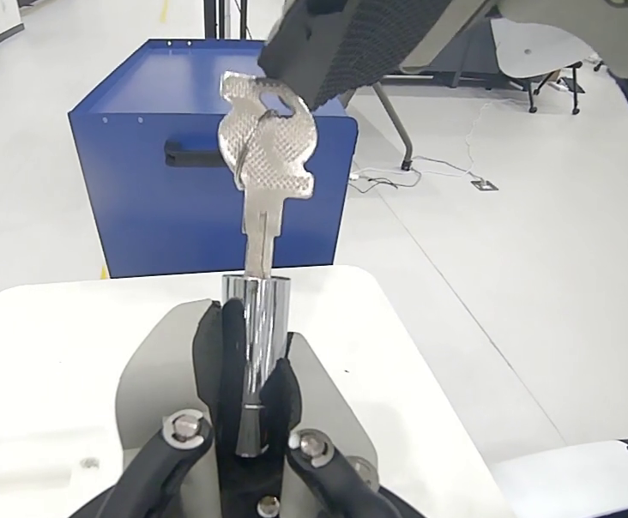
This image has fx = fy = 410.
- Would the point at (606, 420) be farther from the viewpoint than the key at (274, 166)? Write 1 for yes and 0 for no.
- 1
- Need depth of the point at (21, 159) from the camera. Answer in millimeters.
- 2384 millimeters
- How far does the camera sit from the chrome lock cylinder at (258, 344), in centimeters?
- 10.6 centimeters
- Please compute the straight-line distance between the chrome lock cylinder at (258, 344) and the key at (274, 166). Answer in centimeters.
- 4.6 centimeters
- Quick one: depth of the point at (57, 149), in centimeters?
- 254.7 centimeters
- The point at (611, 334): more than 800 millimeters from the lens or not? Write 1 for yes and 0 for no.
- 1
